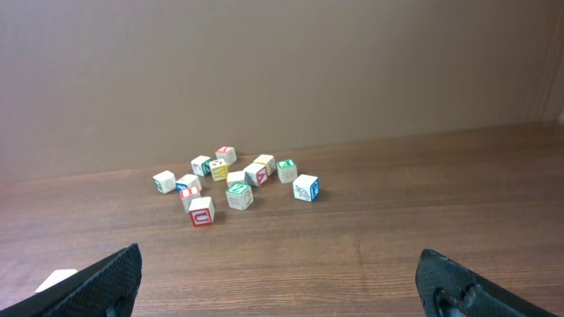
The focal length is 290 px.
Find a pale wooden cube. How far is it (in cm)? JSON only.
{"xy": [240, 193], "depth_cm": 44.6}
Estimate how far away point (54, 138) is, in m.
0.651
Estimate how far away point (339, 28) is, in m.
0.535
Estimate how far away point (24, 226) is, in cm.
49.5
